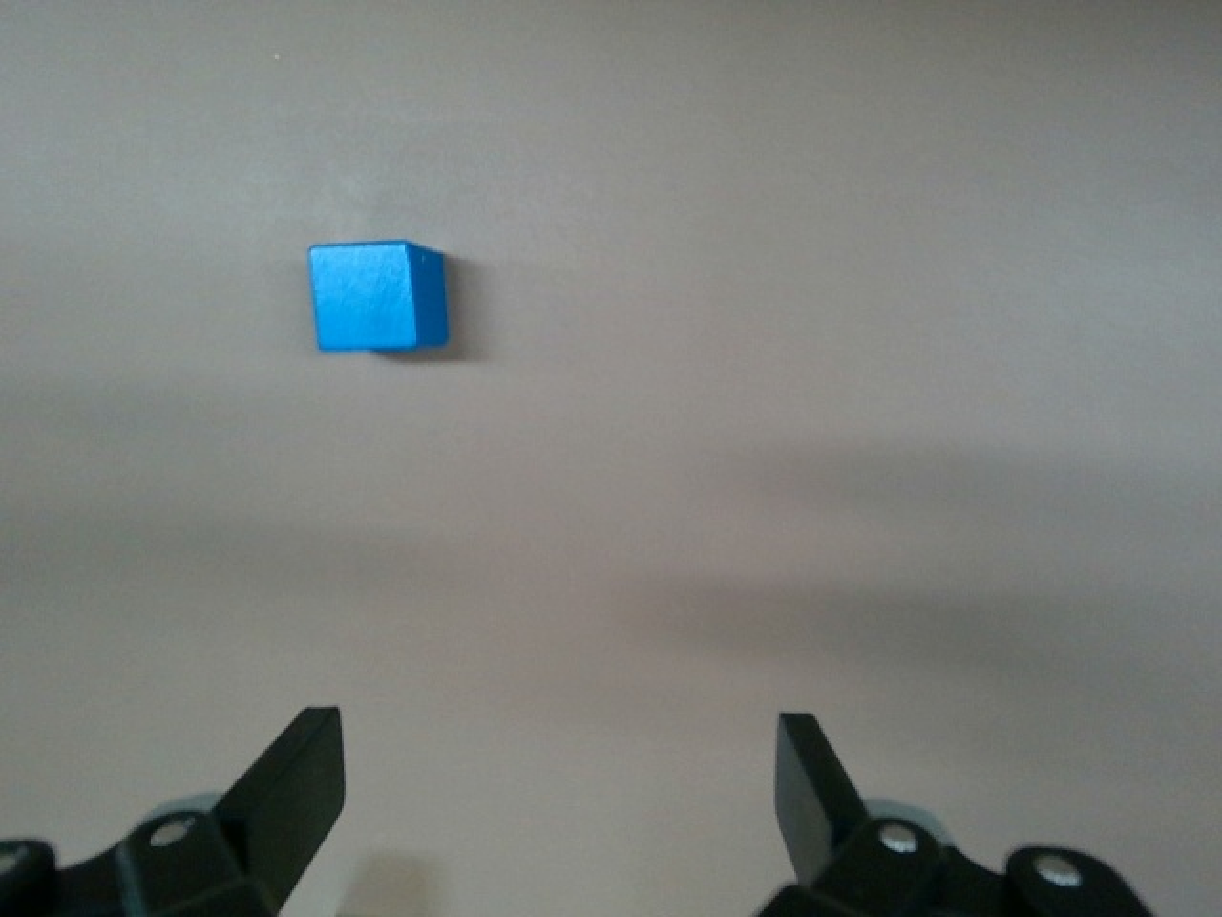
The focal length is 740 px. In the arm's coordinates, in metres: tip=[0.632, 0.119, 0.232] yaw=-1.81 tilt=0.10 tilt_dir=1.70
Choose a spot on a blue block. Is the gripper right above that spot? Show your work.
Blue block: at (379, 291)
Going straight down, the gripper lands at: (632, 507)
Gap right in the picture: about -0.111 m
Gap up in the picture: about 0.110 m
Picture right, in the arm's axes = (cos(yaw), sin(yaw)) = (cos(-1.81), sin(-1.81)) = (-0.237, -0.972)
Picture up, in the arm's axes = (-sin(yaw), cos(yaw)) = (0.972, -0.237)
Move = gap right * picture right + gap up * picture up = -0.111 * (-0.237, -0.972) + 0.110 * (0.972, -0.237) = (0.133, 0.082) m
Target = tip + move = (0.632, 0.119) + (0.133, 0.082) = (0.765, 0.201) m
Distance to move = sqrt(0.133^2 + 0.082^2) = 0.156 m
Lined up (within 0.02 m)? 0.156 >= 0.02, so no
